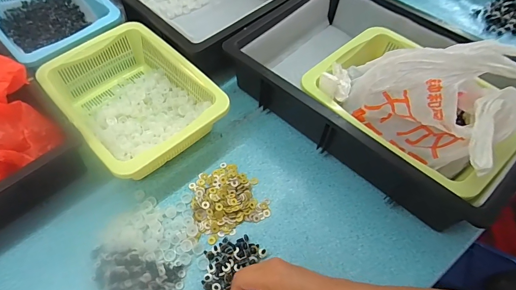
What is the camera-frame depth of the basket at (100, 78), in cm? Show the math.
Opposite edges: (92, 39), (182, 152)
Actual size parallel to the image plane: about 24.3 cm
Size in pixels = sqrt((182 - 92)^2 + (152 - 39)^2) = 144 px
Focal length: about 330 px
Depth = focal length * actual size / size in pixels = 330 * 24.3 / 144 = 55.7 cm
